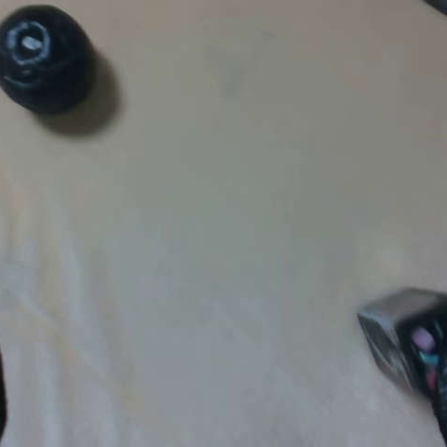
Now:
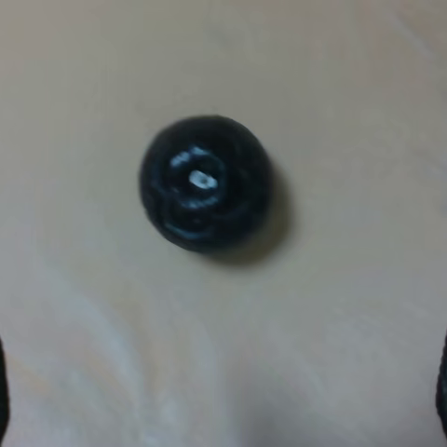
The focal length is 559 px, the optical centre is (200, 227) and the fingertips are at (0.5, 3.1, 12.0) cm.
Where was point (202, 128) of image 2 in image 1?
[33, 11]
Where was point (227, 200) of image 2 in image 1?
[50, 57]
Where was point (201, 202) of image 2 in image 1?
[31, 59]
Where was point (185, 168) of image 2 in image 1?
[19, 35]
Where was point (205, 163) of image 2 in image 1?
[33, 30]
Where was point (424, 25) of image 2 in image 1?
out of view
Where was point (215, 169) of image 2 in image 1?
[40, 34]
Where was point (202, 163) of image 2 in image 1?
[31, 30]
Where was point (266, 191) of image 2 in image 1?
[82, 55]
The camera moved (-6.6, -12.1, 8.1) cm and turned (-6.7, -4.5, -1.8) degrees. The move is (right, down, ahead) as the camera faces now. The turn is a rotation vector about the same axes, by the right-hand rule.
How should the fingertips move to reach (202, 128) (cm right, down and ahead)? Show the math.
In image 1: (33, 11)
Lens distortion: small
Without the rotation = (33, 11) rotated by (6.7, 4.5, 1.8) degrees = (80, -67)
Shift in y = -67 - 128 = -195 px
Pixels from centre = -67 - 227 = -294 px
Depth = (focal length × move down - pixels from centre × move ahead) / shift = (559 × (-12.1) - (-294) × 8.1) / (-195) = (-6763.9 - (-2381.4)) / (-195) = -4382.5 / (-195) = 22.5 cm
Right of the camera = (x - centre x) × depth / focal length = (202 - 200) × 22.5 / 559 = 0.1 cm
Down from the camera = (y - centre y) × depth / focal length = (128 - 227) × 22.5 / 559 = -4.0 cm
From the fingertips = (right, down, depth) - fingertips = (0.1, -4.0, 22.5) - (0.5, 3.1, 12.0) = (-0.4, -7.1, 10.5) cm
Between the fingers? no
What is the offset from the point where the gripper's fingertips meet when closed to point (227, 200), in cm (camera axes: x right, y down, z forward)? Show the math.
In image 1: (50, 57)
Lens distortion: small
Without the rotation = (50, 57) rotated by (6.7, 4.5, 1.8) degrees = (97, -18)
Shift in y = -18 - 200 = -218 px
Pixels from centre = -18 - 227 = -245 px
Depth = (focal length × move down - pixels from centre × move ahead) / shift = (559 × (-12.1) - (-245) × 8.1) / (-218) = (-6763.9 - (-1984.5)) / (-218) = -4779.4 / (-218) = 21.9 cm
Right of the camera = (x - centre x) × depth / focal length = (227 - 200) × 21.9 / 559 = 1.1 cm
Down from the camera = (y - centre y) × depth / focal length = (200 - 227) × 21.9 / 559 = -1.1 cm
From the fingertips = (right, down, depth) - fingertips = (1.1, -1.1, 21.9) - (0.5, 3.1, 12.0) = (0.6, -4.2, 9.9) cm
Between the fingers? no
